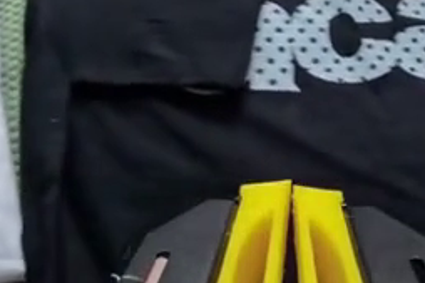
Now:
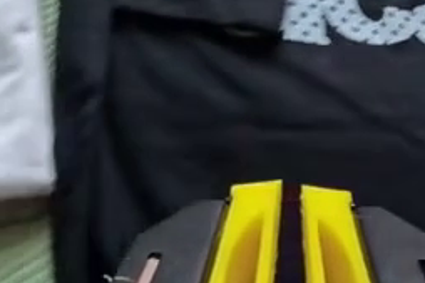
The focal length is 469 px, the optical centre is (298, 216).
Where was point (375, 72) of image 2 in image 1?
[350, 117]
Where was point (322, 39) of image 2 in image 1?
[291, 86]
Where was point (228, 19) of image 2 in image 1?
[189, 79]
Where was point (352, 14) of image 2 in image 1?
[324, 53]
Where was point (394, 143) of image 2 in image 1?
[370, 197]
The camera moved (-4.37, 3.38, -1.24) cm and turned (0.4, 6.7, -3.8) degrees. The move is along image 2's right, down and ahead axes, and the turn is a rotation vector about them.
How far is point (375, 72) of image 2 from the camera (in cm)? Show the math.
In image 1: (350, 117)
Lens distortion: small
Corrected for the turn = (350, 117) rotated by (-0.4, -6.7, 3.8) degrees = (301, 123)
Shift in x = 301 − 375 = -74 px
Pixels from centre = 301 − 298 = 3 px
Depth = (focal length × move right − pixels from centre × move ahead) ÷ shift = (469 × (-4.37) − 3 × (-1.24)) ÷ (-74) = (-2049.53 − (-3.72)) ÷ (-74) = -2045.81 ÷ (-74) = 27.6 cm
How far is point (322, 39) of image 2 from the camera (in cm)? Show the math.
In image 1: (291, 86)
Lens distortion: too large to triangulate
Depth by eye ≈ 26.9 cm
